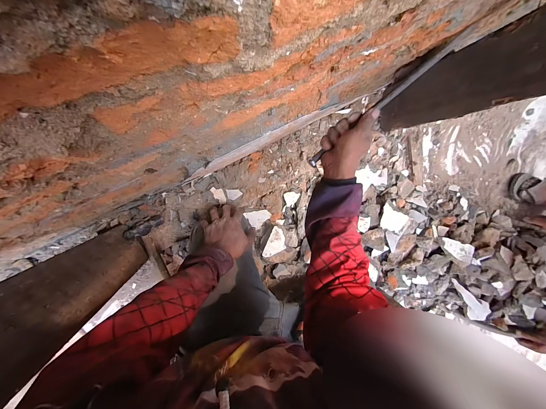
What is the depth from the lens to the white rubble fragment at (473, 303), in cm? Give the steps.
Opposite edges: (451, 281), (491, 311)
Real size parallel to the image plane ≈ 18.0 cm
Size in the image = √((491 − 451)² + (311 − 281)²) = 50 px
Focal length ≈ 230 px
Distance from the camera = focal length × real size ÷ size in the image = 230 × 18.0 ÷ 50 = 82.8 cm
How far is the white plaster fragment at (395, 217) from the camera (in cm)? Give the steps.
Opposite edges: (383, 208), (407, 223)
Real size parallel to the image plane ≈ 8.9 cm
Size in the image = √((407 − 383)² + (223 − 208)²) = 28 px
Distance from the camera = focal length × real size ÷ size in the image = 230 × 8.9 ÷ 28 = 73.1 cm
